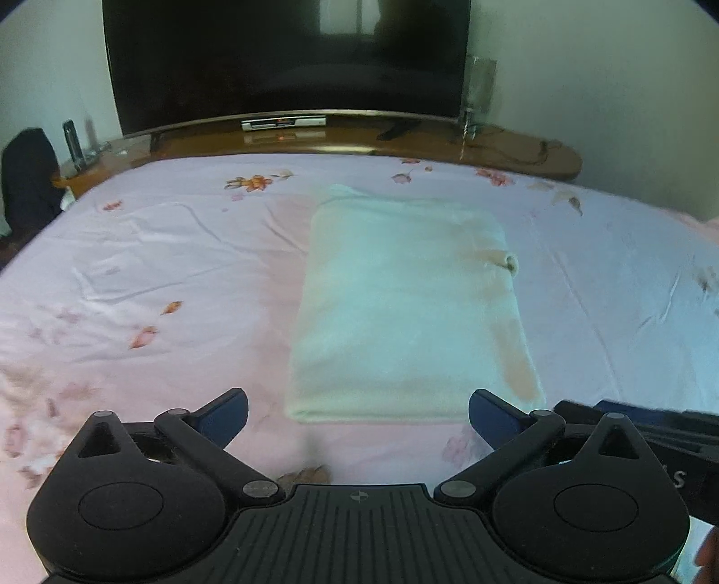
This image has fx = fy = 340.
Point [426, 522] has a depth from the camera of 5.0 cm.
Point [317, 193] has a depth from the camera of 45.5 cm.
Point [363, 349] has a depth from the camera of 23.5 cm.
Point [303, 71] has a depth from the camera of 83.6 cm.
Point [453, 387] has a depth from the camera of 22.4 cm.
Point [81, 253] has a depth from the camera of 34.9 cm.
